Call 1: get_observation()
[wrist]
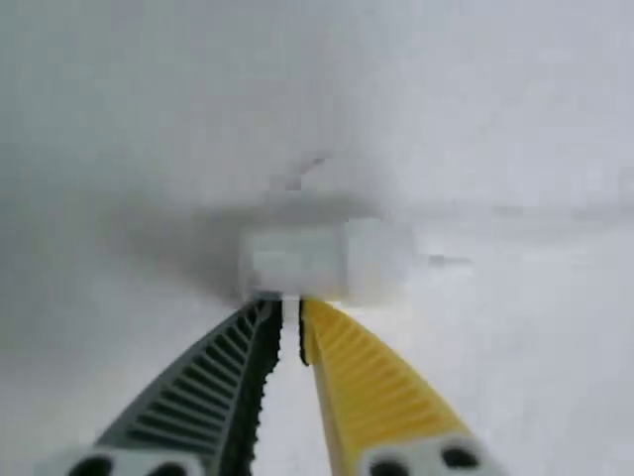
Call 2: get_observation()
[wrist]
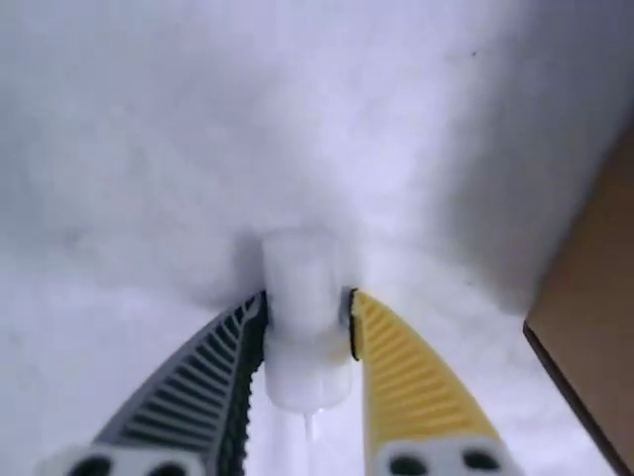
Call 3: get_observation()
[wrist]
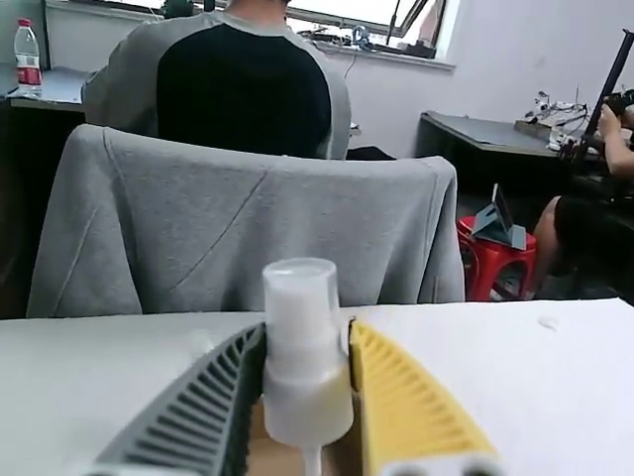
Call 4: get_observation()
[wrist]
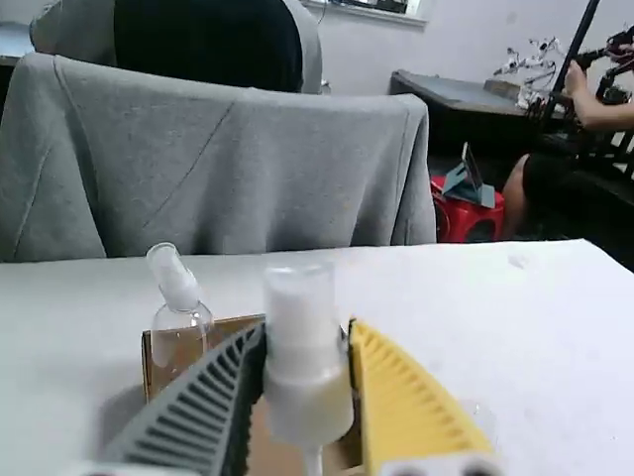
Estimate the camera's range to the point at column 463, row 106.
204.9 centimeters
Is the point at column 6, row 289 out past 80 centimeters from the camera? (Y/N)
N
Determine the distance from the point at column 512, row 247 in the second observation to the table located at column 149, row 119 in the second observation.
9.8 centimeters
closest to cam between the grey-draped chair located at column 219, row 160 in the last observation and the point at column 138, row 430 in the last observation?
the point at column 138, row 430 in the last observation
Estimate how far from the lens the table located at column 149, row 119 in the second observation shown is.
10.4 centimeters
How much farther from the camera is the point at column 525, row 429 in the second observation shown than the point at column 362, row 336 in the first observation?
3.9 centimeters
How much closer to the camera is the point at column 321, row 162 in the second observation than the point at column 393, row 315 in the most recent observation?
37.6 centimeters
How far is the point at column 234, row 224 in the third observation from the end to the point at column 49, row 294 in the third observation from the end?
5.4 centimeters
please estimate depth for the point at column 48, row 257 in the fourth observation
49.2 centimeters
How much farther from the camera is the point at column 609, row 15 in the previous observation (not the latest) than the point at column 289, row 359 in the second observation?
239.5 centimeters
